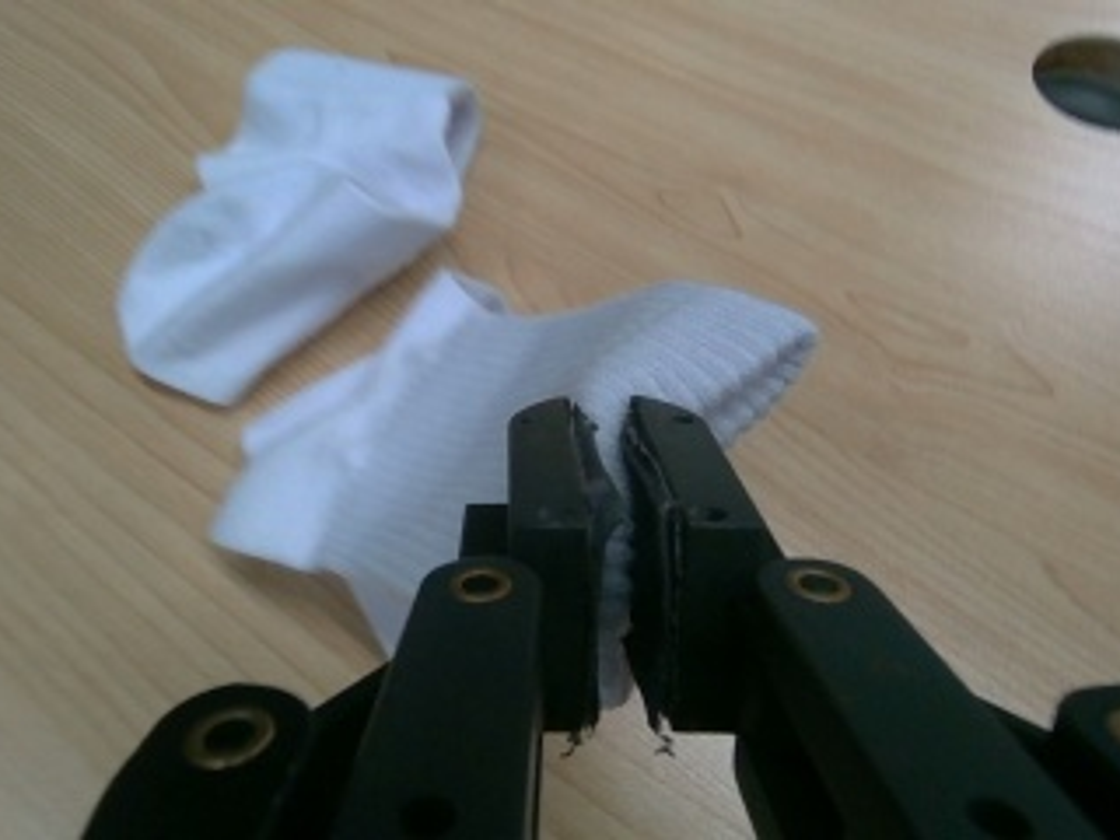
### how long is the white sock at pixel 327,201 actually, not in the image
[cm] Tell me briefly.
12.4 centimeters end to end.

